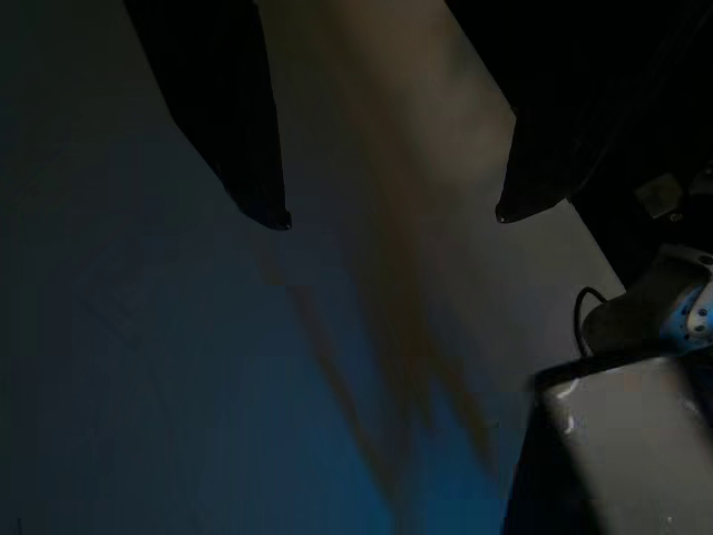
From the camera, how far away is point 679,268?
0.286 metres

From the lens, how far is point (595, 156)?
73 mm

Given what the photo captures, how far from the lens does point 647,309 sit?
288mm

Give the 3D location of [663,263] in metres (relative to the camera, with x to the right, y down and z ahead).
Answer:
(0.209, -0.008, 0.297)

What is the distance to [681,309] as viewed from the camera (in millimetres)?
272

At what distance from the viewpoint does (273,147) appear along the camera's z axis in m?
0.090

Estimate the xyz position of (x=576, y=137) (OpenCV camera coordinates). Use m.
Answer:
(0.036, -0.023, 0.072)

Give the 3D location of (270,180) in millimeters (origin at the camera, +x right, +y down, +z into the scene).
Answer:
(-18, -20, 92)

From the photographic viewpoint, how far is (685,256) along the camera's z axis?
0.285m

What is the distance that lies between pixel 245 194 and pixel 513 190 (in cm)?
5.7

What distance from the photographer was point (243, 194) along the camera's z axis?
9.1cm

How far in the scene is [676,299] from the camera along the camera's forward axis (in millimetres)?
275

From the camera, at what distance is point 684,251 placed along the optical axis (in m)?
0.289
